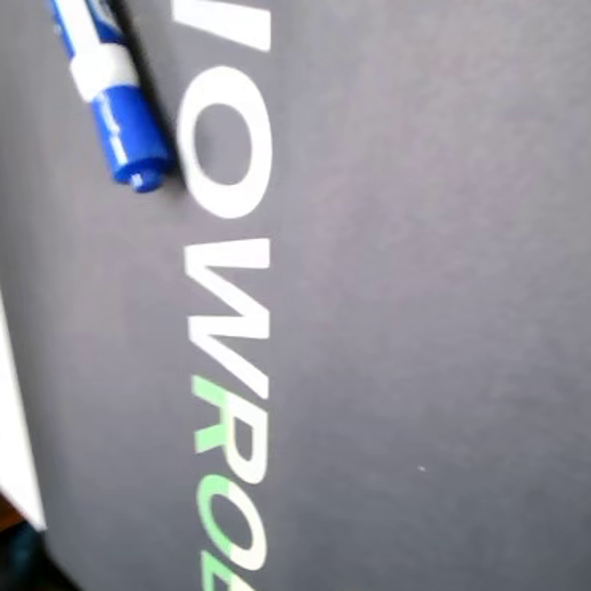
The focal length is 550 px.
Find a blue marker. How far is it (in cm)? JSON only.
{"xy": [115, 88], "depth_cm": 15.6}
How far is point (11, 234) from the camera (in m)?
0.267
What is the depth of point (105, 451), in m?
0.269
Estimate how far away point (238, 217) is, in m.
0.156
